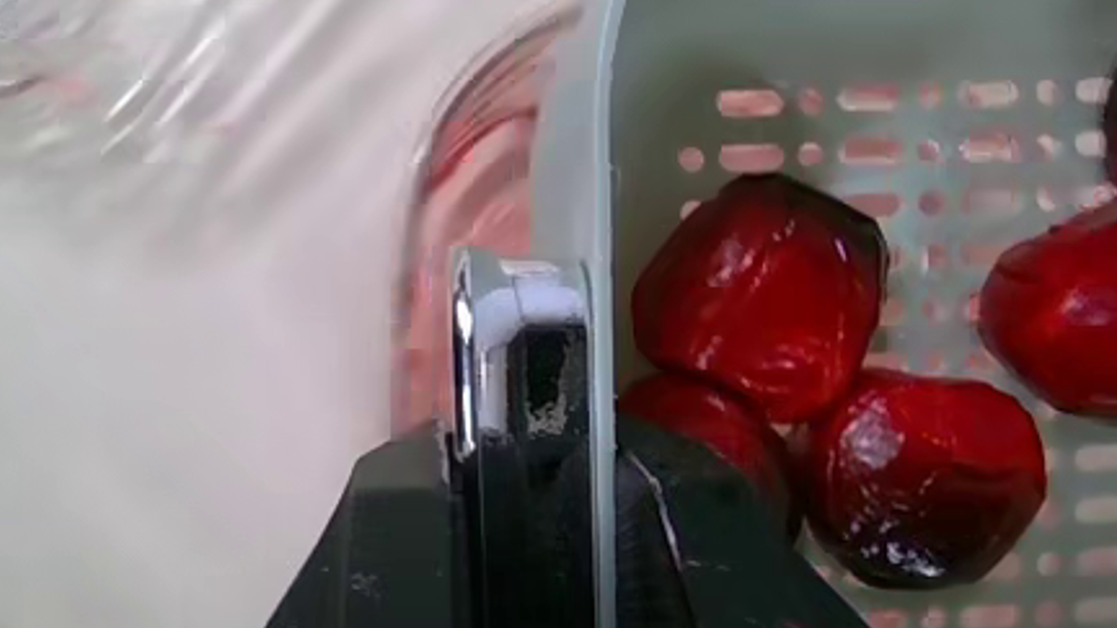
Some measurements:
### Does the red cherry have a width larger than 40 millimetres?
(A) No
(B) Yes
(A)

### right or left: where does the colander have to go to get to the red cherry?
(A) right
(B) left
(B)

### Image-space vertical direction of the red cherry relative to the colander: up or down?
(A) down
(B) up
(A)

